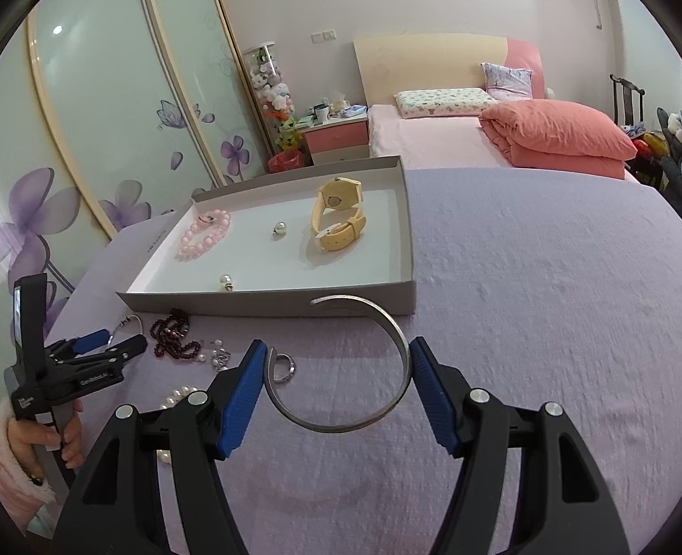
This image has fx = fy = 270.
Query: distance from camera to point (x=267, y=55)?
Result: 54.8 inches
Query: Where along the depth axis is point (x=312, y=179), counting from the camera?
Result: 13.2 inches
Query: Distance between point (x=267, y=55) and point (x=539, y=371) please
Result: 84.9 inches
